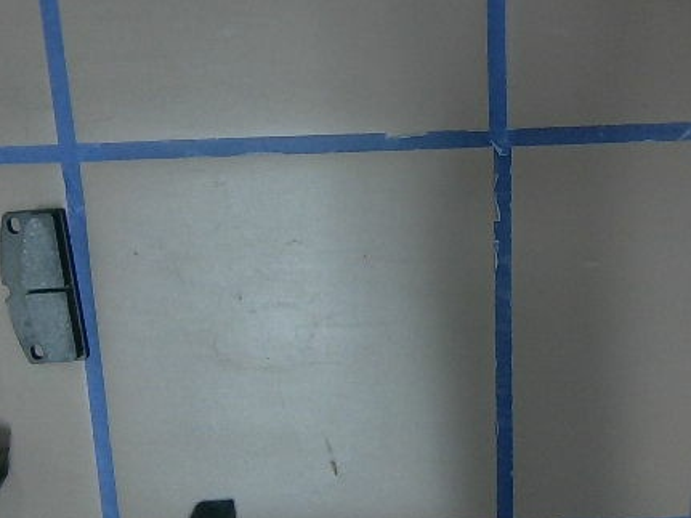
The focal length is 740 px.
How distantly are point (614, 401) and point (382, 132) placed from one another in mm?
210

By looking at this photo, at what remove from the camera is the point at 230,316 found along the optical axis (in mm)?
440

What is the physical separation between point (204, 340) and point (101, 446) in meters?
0.09

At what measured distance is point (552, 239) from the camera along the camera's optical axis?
416 mm

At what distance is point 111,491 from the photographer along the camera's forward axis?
0.47m

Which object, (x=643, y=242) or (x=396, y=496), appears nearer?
(x=643, y=242)

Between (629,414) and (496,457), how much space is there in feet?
0.28

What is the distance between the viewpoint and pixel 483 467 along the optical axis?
1.474 ft

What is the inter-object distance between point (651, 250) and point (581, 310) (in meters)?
0.05

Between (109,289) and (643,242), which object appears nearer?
(643,242)

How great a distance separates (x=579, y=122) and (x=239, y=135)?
7.41 inches

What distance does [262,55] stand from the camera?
0.41 m

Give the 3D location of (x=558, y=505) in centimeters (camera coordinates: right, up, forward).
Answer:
(13.1, -15.2, 45.1)

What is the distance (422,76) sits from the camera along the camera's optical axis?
1.320 feet

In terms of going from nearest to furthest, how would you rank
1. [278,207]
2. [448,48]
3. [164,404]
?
[448,48] → [278,207] → [164,404]

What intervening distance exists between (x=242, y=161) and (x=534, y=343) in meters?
0.20

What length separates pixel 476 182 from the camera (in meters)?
0.41

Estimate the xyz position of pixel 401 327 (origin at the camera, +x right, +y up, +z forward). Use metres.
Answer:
(0.033, -0.040, 0.434)

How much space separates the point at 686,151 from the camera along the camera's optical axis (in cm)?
40.0

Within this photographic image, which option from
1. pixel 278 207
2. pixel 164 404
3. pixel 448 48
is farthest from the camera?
pixel 164 404

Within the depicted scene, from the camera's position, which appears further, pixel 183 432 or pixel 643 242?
pixel 183 432

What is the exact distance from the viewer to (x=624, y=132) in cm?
40.1

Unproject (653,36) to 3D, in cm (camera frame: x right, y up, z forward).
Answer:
(16.6, 12.0, 38.8)
